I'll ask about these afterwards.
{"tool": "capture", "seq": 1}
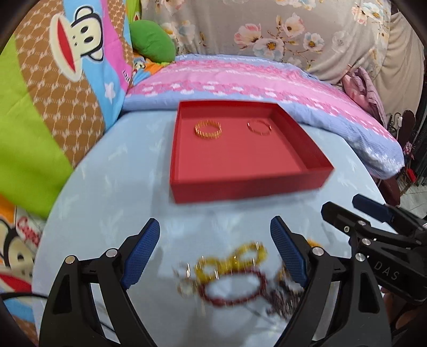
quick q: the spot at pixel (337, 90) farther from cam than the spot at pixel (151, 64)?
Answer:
Yes
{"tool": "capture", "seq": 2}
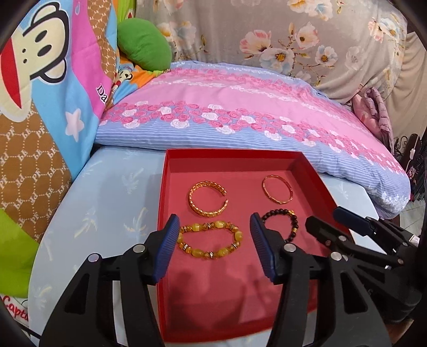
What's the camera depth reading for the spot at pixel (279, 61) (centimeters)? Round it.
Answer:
79 centimetres
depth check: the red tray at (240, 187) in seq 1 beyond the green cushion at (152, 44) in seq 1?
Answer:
No
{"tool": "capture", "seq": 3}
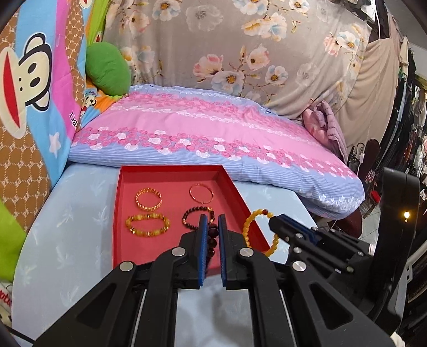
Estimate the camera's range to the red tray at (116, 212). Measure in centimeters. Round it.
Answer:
25 centimetres
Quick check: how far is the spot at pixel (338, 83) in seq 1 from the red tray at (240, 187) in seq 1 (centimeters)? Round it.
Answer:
132 centimetres
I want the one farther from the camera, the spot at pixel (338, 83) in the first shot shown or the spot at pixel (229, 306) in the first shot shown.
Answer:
The spot at pixel (338, 83) in the first shot shown
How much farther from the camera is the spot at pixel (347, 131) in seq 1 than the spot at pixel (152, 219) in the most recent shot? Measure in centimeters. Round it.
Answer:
8 centimetres
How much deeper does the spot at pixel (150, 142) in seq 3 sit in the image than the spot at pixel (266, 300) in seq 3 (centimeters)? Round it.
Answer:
41 centimetres
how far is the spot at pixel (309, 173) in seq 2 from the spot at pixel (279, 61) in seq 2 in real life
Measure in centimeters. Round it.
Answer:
90 centimetres
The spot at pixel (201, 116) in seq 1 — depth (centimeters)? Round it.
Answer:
37 centimetres
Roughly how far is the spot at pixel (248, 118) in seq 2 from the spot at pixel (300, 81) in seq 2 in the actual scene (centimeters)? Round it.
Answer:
74 centimetres
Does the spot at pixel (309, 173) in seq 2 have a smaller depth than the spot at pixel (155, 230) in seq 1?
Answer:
No
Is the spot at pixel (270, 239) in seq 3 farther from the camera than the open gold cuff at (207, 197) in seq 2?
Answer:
Yes
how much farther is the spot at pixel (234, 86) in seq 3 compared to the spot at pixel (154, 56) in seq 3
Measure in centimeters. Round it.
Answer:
23 centimetres
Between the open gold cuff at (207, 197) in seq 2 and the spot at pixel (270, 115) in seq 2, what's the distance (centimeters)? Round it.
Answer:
30 centimetres
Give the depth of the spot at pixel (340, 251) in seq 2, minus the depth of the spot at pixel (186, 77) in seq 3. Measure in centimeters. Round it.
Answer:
-90 centimetres
